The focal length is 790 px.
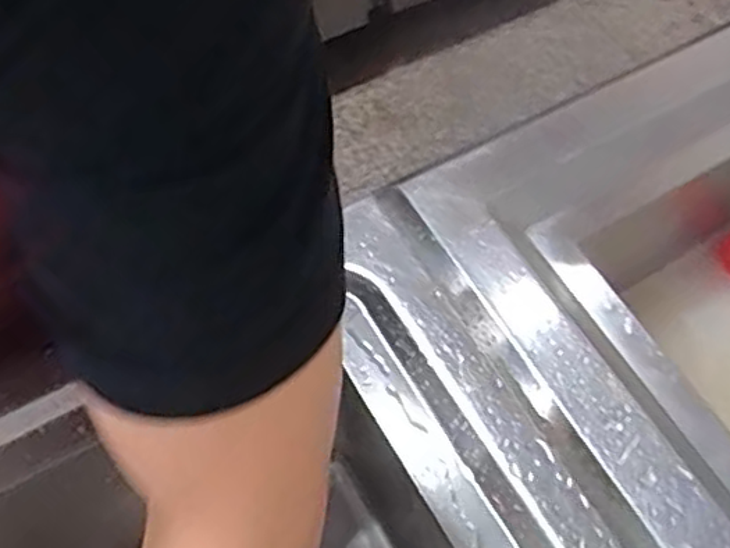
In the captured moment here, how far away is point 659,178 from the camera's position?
1.843ft

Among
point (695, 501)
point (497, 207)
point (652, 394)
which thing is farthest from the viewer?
point (497, 207)

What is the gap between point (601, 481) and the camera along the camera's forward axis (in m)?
0.429

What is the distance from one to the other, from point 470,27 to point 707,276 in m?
1.174

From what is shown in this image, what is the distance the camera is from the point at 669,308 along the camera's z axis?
667 mm

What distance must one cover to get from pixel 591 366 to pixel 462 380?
0.076 metres

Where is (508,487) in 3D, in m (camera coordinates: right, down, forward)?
(0.079, 0.117, 0.431)

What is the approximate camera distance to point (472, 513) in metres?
0.427

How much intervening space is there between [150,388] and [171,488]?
0.047 m

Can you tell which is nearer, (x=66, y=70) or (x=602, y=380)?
(x=66, y=70)

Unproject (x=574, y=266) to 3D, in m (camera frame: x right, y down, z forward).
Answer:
(0.139, -0.005, 0.517)

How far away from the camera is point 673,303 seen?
26.32 inches

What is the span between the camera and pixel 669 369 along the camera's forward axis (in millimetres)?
473

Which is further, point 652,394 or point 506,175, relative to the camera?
point 506,175

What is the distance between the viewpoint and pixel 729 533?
0.410m

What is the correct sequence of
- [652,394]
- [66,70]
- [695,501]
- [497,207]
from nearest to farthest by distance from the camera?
[66,70] → [695,501] → [652,394] → [497,207]

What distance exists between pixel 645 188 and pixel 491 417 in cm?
21.8

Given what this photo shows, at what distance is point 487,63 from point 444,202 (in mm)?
1253

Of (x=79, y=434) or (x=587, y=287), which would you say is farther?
(x=587, y=287)

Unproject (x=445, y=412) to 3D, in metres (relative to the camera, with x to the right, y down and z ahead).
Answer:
(0.047, 0.080, 0.457)

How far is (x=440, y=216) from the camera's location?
1.685 ft

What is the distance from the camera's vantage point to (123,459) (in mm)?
257

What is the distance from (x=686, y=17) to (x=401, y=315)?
1.489 meters
